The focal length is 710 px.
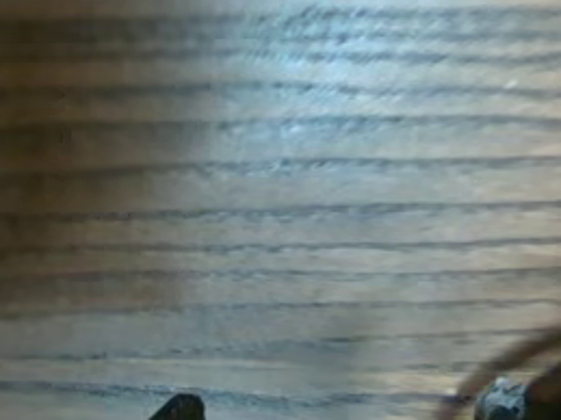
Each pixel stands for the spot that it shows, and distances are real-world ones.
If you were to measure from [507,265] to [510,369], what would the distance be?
2.1 centimetres

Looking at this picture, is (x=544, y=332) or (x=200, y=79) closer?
(x=200, y=79)

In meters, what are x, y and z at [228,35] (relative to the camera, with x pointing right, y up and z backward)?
(-0.008, 0.027, -0.111)

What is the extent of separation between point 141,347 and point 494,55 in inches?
3.06

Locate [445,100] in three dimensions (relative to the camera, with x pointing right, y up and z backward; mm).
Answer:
(29, 19, -119)

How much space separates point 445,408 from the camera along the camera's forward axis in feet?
0.434

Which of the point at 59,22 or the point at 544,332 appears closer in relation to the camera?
the point at 59,22

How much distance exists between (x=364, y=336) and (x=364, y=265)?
0.044ft

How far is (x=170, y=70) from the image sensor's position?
0.365ft

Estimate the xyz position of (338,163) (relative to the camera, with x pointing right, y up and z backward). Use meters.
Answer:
(0.010, 0.008, -0.119)

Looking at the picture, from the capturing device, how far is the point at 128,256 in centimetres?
11.6

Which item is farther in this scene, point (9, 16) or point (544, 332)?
point (544, 332)

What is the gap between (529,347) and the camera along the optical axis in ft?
0.436

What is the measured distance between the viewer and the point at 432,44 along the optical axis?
11.7cm

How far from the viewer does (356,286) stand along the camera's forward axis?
0.124 metres

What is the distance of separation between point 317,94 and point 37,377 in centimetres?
6.4

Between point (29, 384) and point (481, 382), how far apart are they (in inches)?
3.15

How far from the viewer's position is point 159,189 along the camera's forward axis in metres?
0.115

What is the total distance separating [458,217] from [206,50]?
0.052 meters

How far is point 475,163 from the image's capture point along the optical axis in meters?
0.123

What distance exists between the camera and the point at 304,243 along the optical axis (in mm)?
121
